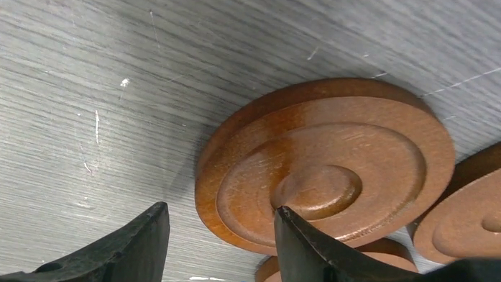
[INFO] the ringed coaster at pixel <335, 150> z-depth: 12.1cm
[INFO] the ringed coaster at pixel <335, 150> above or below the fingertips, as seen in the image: Above
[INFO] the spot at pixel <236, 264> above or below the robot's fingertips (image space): Below
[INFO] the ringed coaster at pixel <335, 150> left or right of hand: Right
